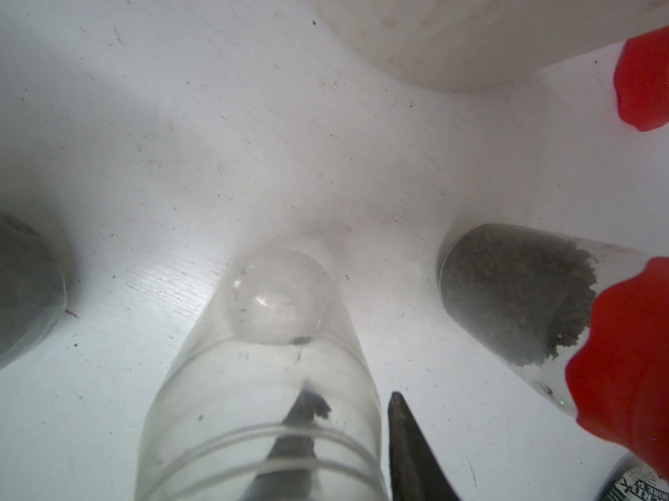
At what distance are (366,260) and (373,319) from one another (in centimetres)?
4.0

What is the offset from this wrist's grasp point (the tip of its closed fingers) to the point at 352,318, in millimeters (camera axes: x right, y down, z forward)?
(6, -7, 94)

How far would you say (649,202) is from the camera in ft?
0.72

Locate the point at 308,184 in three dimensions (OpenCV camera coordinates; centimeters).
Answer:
(-1.5, -3.6, 16.4)

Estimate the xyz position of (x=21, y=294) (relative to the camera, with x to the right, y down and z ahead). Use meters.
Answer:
(-0.125, 0.016, 0.120)

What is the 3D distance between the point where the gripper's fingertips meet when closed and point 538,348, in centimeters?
7.9

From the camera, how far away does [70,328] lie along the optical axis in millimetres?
158

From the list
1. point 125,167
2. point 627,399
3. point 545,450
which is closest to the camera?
point 627,399

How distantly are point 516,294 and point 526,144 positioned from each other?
11.7 centimetres

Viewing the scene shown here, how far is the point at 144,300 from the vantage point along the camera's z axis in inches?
6.37

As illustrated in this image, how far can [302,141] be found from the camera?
0.16 meters

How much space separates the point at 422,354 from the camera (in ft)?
0.68

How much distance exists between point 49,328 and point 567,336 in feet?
0.73

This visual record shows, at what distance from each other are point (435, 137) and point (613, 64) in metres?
0.15

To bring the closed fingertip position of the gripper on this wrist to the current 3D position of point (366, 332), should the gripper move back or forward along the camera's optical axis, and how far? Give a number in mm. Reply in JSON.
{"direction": "forward", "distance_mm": 98}

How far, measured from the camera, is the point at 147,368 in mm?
170

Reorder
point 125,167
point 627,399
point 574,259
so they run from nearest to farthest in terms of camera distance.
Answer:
point 627,399
point 574,259
point 125,167

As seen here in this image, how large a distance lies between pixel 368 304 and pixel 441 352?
0.237 feet

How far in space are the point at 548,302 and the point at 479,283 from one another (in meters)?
0.04

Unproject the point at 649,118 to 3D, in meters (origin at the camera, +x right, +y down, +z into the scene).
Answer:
(0.224, -0.088, 0.185)

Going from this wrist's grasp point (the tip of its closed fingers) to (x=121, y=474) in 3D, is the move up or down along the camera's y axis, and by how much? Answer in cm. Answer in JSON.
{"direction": "down", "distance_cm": 7.8}

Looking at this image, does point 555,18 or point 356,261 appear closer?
point 555,18

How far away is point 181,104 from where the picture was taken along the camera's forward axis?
0.475 feet

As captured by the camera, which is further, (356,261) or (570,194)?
(570,194)

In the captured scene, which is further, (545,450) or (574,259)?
(545,450)

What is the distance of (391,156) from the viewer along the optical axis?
0.17 metres

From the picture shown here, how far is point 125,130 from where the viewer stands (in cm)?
14.3
